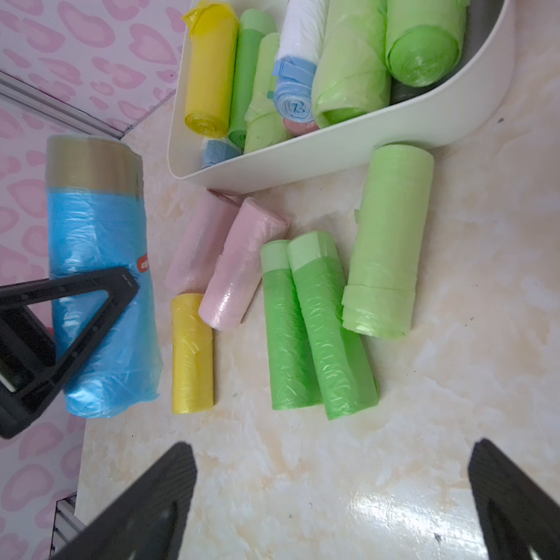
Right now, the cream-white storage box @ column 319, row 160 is 0.242 m from the gripper tips.
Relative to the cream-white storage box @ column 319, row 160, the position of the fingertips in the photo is lower.
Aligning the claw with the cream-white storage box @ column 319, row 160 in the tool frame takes 0.009 m left and 0.052 m up.
